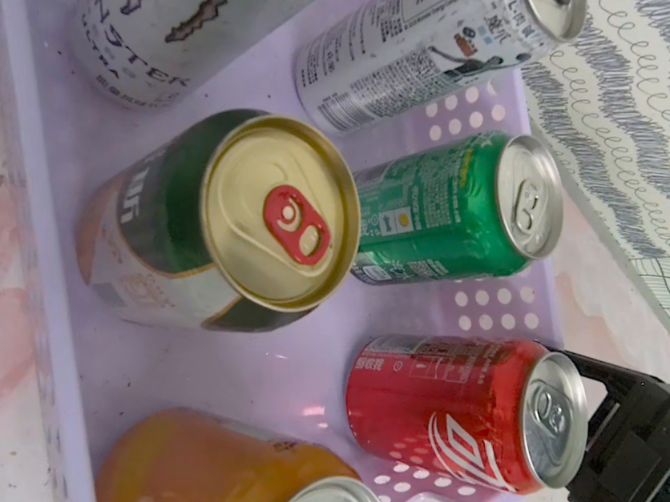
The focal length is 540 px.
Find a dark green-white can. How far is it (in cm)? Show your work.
Position in the image: (465, 203)
Opposite edges: (451, 145), (459, 277)
Apparent span = √((459 − 451)² + (277 − 145)²) = 132 px
Physical span ≈ 5.9 cm
Depth = focal length × physical span / apparent span = 540 × 5.9 / 132 = 24.1 cm
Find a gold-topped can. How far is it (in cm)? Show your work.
Position in the image: (219, 234)
Opposite edges: (165, 145), (282, 325)
Apparent span = √((282 − 165)² + (325 − 145)²) = 215 px
Physical span ≈ 6.2 cm
Depth = focal length × physical span / apparent span = 540 × 6.2 / 215 = 15.6 cm
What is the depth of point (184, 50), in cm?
18.9
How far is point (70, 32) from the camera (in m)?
0.23
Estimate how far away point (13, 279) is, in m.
0.21
